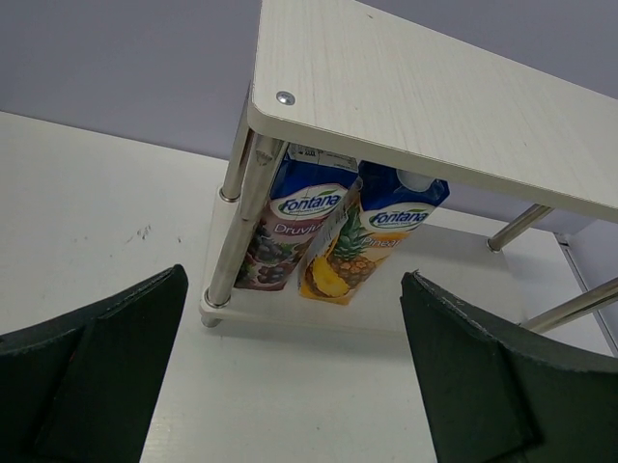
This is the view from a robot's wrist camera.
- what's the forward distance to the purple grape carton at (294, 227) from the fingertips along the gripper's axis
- Approximately 14.0 cm.
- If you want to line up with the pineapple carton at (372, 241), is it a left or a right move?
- That's right.
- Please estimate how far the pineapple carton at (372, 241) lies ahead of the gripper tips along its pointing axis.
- 14.7 cm along the approach axis.
